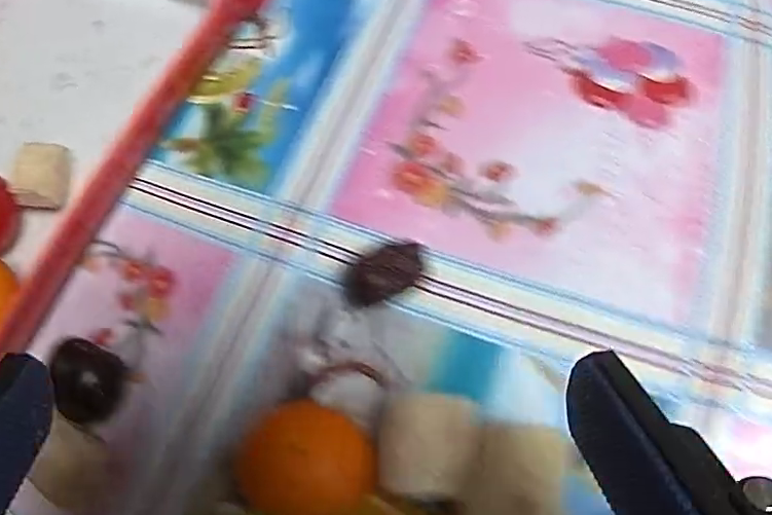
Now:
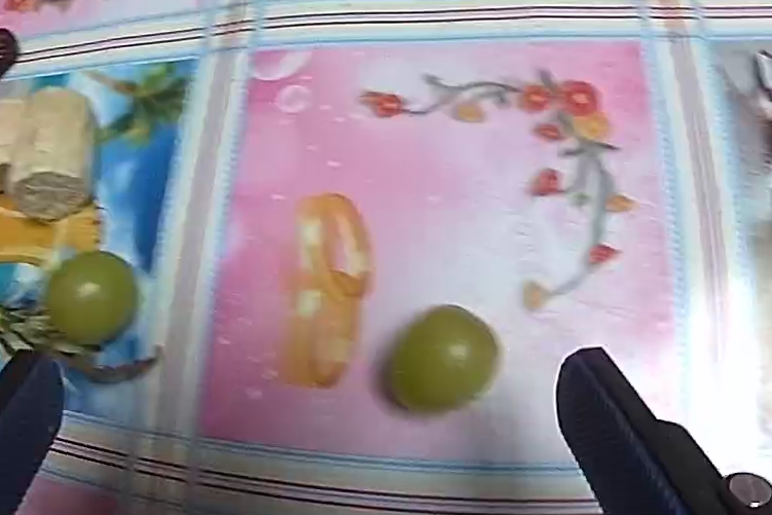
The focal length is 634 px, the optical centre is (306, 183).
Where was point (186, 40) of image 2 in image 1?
[664, 369]
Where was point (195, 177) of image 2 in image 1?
out of view
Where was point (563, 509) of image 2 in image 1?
out of view
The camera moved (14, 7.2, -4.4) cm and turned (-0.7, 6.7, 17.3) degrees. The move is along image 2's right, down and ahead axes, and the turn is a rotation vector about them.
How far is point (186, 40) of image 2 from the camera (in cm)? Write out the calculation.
Match in image 1: (664, 369)
Lens distortion: too large to triangulate
Depth ≈ 21.6 cm
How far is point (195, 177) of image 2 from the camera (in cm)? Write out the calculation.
Match in image 1: out of view, so can't triangulate
Depth ≈ 19.2 cm
